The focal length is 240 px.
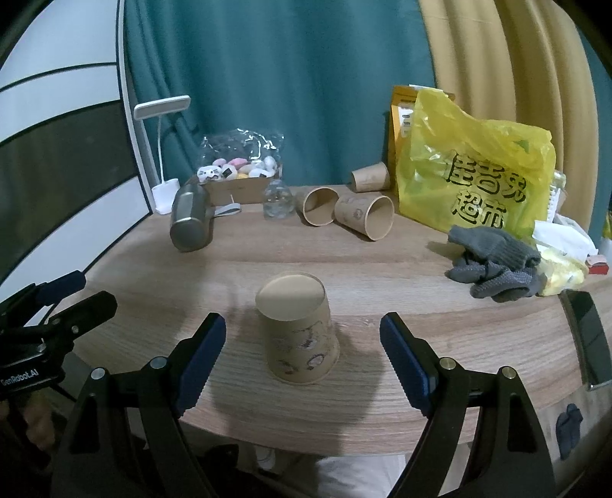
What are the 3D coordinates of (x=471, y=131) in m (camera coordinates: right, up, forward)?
(0.256, 0.184, 0.255)

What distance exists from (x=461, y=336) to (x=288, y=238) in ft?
0.988

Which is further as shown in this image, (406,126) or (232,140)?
(232,140)

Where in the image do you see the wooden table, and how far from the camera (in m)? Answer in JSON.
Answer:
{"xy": [420, 264], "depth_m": 0.300}

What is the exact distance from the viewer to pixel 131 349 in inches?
8.46

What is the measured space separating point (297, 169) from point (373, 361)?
1.774 feet

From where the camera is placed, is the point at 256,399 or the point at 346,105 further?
the point at 346,105

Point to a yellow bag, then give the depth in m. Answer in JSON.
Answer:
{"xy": [474, 172], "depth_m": 0.307}

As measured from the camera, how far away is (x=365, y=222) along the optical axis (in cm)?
33.5

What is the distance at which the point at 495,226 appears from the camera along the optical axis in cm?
27.9

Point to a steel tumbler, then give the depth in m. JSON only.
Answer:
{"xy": [189, 221], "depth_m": 0.359}

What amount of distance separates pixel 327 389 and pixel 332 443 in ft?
0.168

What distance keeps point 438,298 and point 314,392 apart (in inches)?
7.03

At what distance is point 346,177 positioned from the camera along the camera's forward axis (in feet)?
1.942

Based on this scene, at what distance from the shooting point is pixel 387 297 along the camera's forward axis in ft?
0.855

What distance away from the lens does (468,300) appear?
23.0 cm

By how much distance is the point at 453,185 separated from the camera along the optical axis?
33.4 cm

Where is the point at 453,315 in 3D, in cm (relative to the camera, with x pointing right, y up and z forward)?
(16.8, -7.1, 21.9)

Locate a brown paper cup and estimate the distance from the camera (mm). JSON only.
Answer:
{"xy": [296, 326], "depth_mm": 152}

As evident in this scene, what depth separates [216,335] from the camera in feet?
0.326

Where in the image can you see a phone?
[589, 336]

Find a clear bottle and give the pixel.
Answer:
(277, 201)
